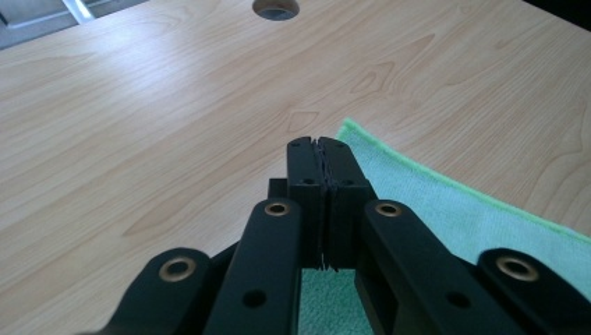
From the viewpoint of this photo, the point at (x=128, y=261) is 7 inches away.
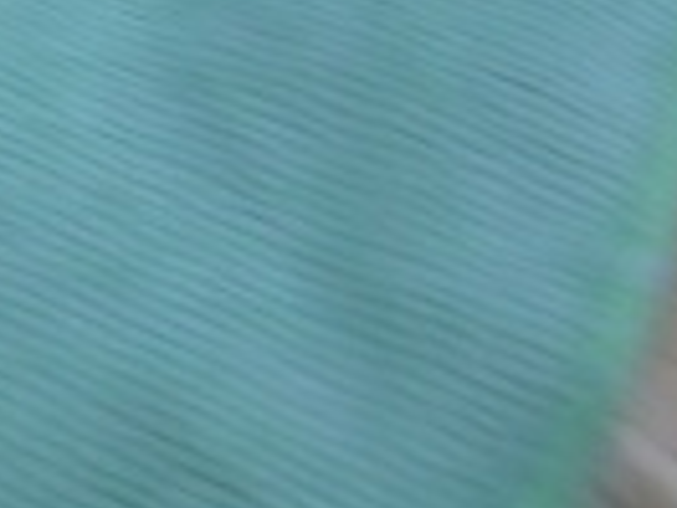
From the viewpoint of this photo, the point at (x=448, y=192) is 5 inches away.
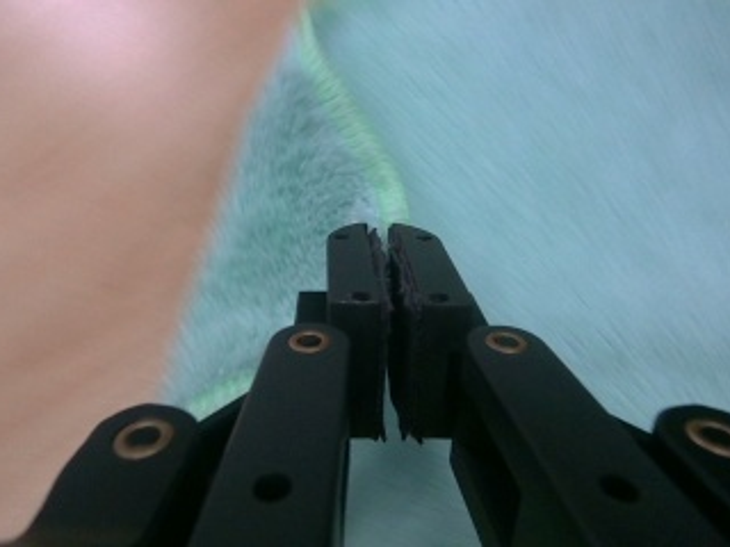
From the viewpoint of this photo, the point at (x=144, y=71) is 6 inches away.
